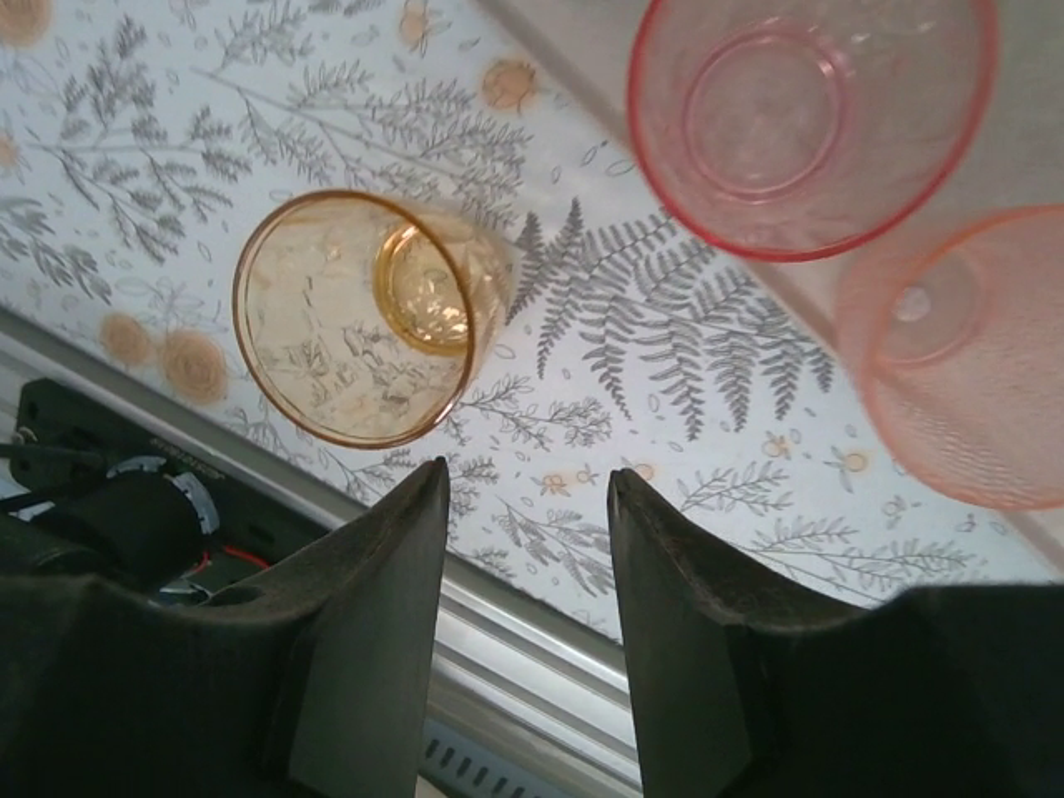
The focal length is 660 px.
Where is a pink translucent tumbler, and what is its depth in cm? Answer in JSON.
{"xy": [795, 125], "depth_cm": 23.8}
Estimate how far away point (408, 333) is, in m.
0.30
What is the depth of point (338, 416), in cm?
23.3
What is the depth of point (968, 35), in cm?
21.9
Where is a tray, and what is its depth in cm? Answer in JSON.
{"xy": [582, 40], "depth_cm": 24.5}
